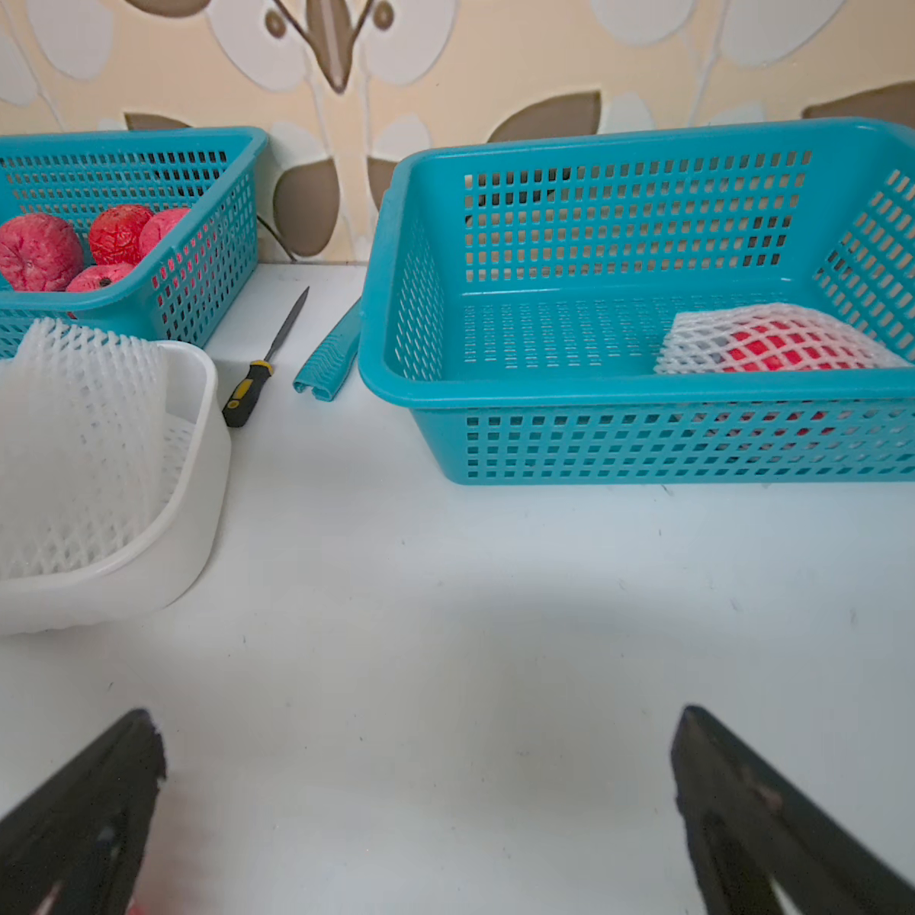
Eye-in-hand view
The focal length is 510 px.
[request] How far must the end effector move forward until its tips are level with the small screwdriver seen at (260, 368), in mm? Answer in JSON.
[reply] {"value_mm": 318}
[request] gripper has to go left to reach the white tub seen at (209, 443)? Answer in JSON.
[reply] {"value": true}
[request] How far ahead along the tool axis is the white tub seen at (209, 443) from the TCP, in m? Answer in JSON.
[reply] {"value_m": 0.196}
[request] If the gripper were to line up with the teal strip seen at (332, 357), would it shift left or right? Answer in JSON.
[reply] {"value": "left"}
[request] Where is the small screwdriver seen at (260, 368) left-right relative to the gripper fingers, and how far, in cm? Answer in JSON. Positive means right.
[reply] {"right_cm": -11.7}
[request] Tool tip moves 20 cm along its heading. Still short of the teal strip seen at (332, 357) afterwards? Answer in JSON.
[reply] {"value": true}
